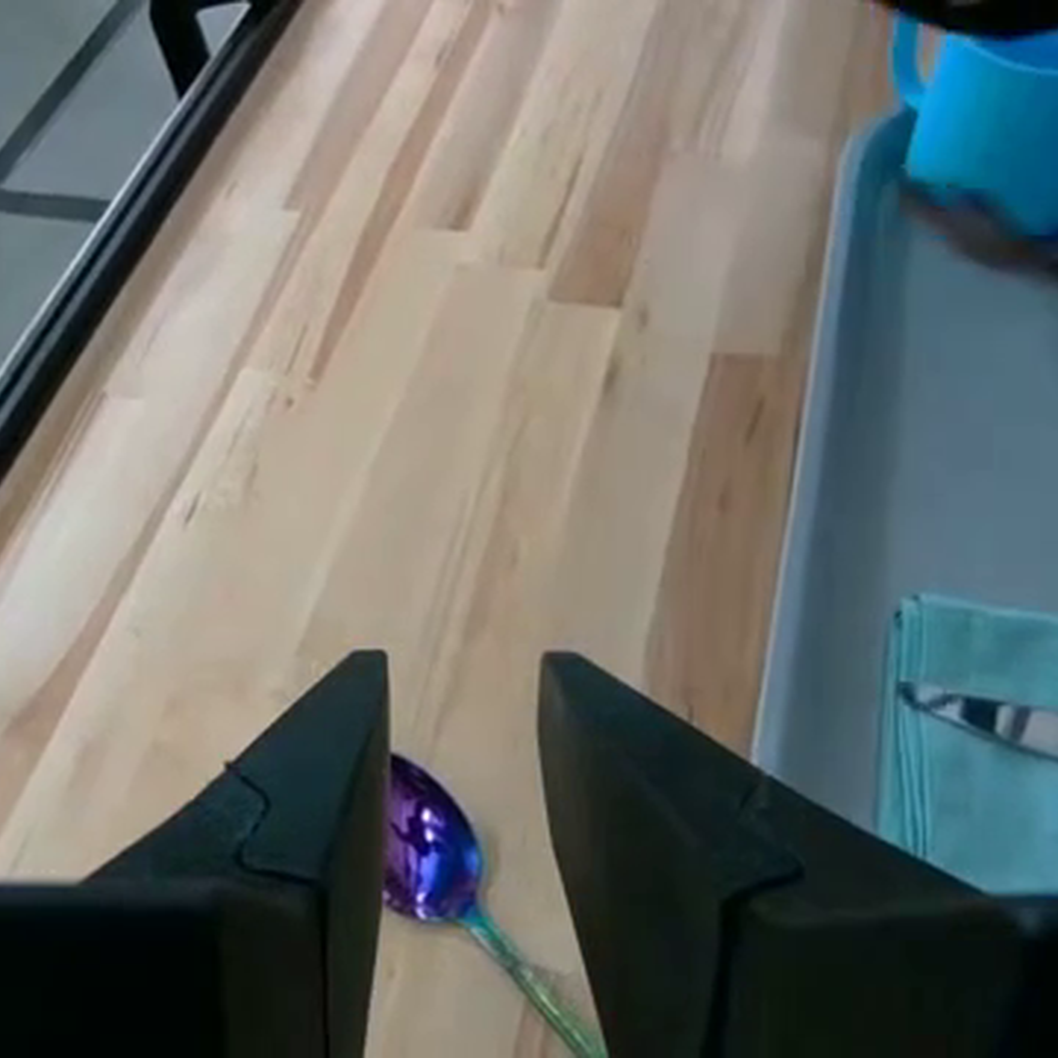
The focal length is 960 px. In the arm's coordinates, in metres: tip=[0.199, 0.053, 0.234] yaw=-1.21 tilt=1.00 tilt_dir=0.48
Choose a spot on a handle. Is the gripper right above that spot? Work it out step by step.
Handle: at (542, 997)
Going straight down, the gripper lands at: (562, 1039)
Offset right in the image ~ -0.005 m
Offset up in the image ~ 0.013 m
Image right, in the arm's axes = (cos(yaw), sin(yaw)) = (cos(-1.21), sin(-1.21)) = (0.353, -0.936)
Image up, in the arm's axes = (-sin(yaw), cos(yaw)) = (0.936, 0.353)
Move = offset right * image right + offset up * image up = -0.005 * (0.353, -0.936) + 0.013 * (0.936, 0.353) = (0.010, 0.009) m
Target = tip + move = (0.199, 0.053) + (0.010, 0.009) = (0.209, 0.062) m
Distance to move = sqrt(0.010**2 + 0.009**2) = 0.013 m
Lined up (within 0.02 m)? 0.013 < 0.02, so yes
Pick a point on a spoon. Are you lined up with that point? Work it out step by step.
Spoon: at (436, 862)
Going straight down, the gripper lands at: (562, 1039)
Offset right in the image ~ -0.036 m
Offset up in the image ~ 0.053 m
Image right, in the arm's axes = (cos(yaw), sin(yaw)) = (cos(-1.21), sin(-1.21)) = (0.353, -0.936)
Image up, in the arm's axes = (-sin(yaw), cos(yaw)) = (0.936, 0.353)
Move = offset right * image right + offset up * image up = -0.036 * (0.353, -0.936) + 0.053 * (0.936, 0.353) = (0.037, 0.052) m
Target = tip + move = (0.199, 0.053) + (0.037, 0.052) = (0.236, 0.105) m
Distance to move = sqrt(0.037**2 + 0.052**2) = 0.064 m
Lined up (within 0.02 m)? 0.064 >= 0.02, so no
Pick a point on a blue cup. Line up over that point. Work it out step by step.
Blue cup: at (1006, 101)
Going straight down, the gripper lands at: (562, 1039)
Offset right in the image ~ 0.214 m
Offset up in the image ~ 0.314 m
Image right, in the arm's axes = (cos(yaw), sin(yaw)) = (cos(-1.21), sin(-1.21)) = (0.353, -0.936)
Image up, in the arm's axes = (-sin(yaw), cos(yaw)) = (0.936, 0.353)
Move = offset right * image right + offset up * image up = 0.214 * (0.353, -0.936) + 0.314 * (0.936, 0.353) = (0.369, -0.089) m
Target = tip + move = (0.199, 0.053) + (0.369, -0.089) = (0.568, -0.036) m
Distance to move = sqrt(0.369**2 + (-0.089)**2) = 0.380 m
Already lined up (within 0.02 m)? 0.380 >= 0.02, so no
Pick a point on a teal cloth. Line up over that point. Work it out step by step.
Teal cloth: at (1033, 824)
Going straight down, the gripper lands at: (562, 1039)
Offset right in the image ~ 0.154 m
Offset up in the image ~ 0.055 m
Image right, in the arm's axes = (cos(yaw), sin(yaw)) = (cos(-1.21), sin(-1.21)) = (0.353, -0.936)
Image up, in the arm's axes = (-sin(yaw), cos(yaw)) = (0.936, 0.353)
Move = offset right * image right + offset up * image up = 0.154 * (0.353, -0.936) + 0.055 * (0.936, 0.353) = (0.106, -0.125) m
Target = tip + move = (0.199, 0.053) + (0.106, -0.125) = (0.305, -0.072) m
Distance to move = sqrt(0.106**2 + (-0.125)**2) = 0.164 m
Already lined up (within 0.02 m)? 0.164 >= 0.02, so no
